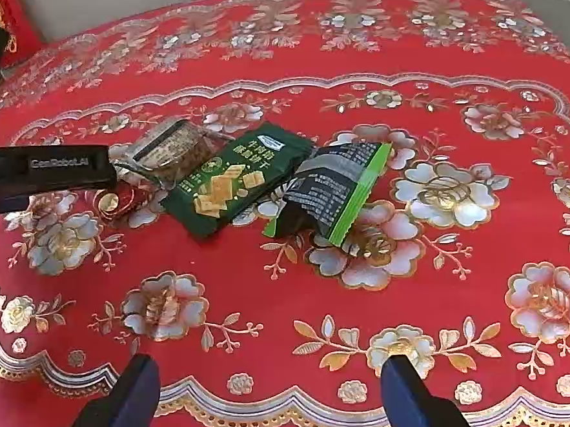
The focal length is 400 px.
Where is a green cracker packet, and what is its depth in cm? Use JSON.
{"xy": [268, 152], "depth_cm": 24.7}
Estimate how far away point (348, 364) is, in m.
0.170
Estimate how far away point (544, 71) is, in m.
0.271
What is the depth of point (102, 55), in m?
0.460
